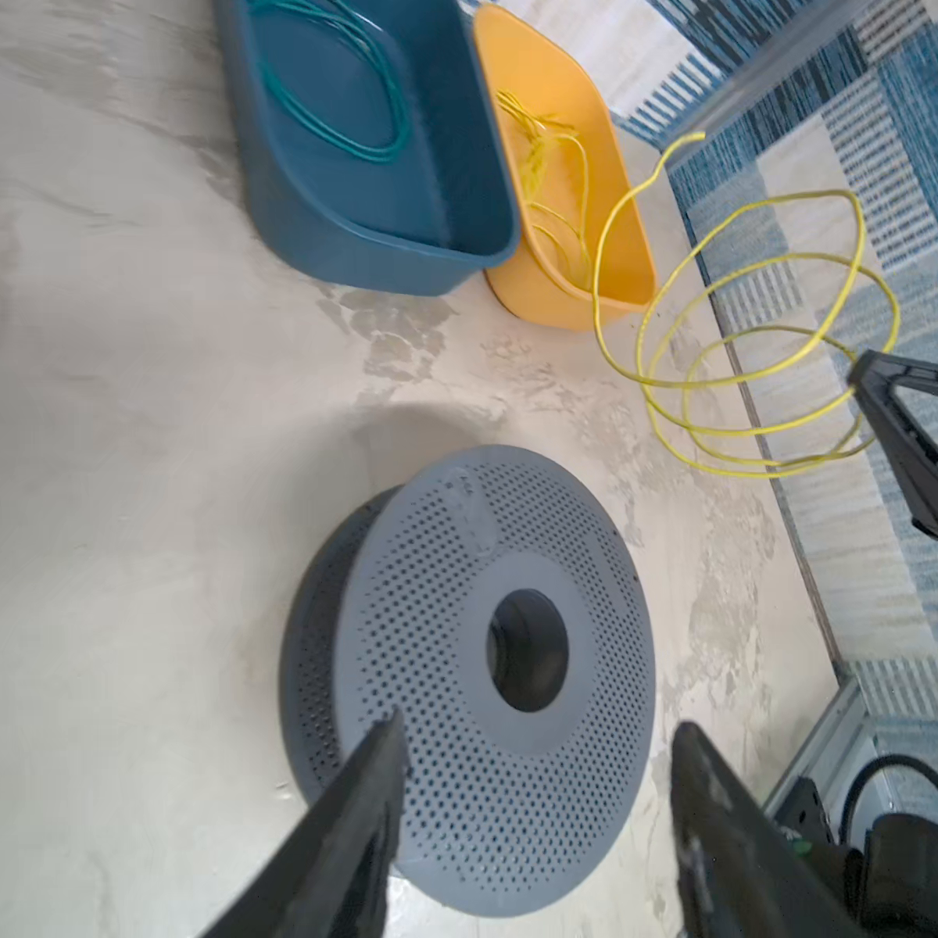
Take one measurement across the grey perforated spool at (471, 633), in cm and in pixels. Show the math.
Real size ≈ 19.3 cm
Opposite edges: (396, 491), (594, 865)
Size in pixels = √((594 - 396)² + (865 - 491)²) = 423 px
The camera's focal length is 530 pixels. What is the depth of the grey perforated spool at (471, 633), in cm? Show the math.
Depth = focal length · real size / size in pixels = 530 · 19.3 / 423 = 24.2 cm
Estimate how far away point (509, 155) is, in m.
0.374
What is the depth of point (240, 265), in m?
0.290
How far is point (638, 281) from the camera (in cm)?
48.3
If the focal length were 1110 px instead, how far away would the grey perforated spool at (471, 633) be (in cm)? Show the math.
Depth = focal length · real size / size in pixels = 1110 · 19.3 / 423 = 50.6 cm
